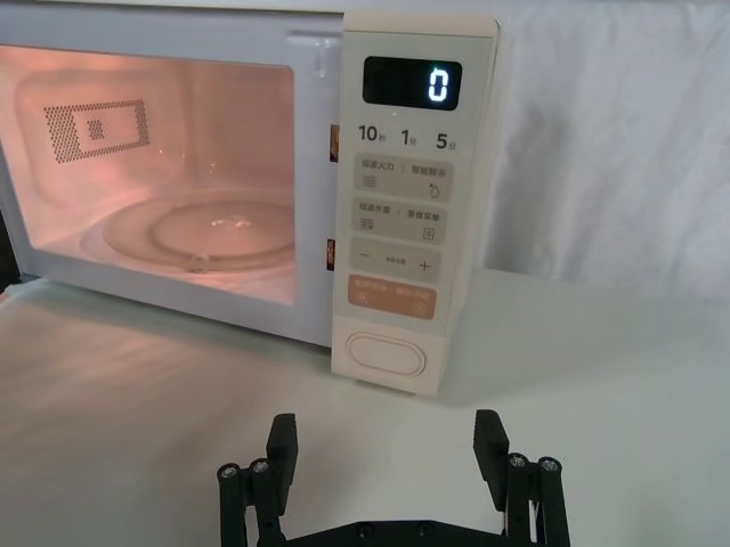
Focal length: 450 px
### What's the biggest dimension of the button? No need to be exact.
I'd guess 6 cm.

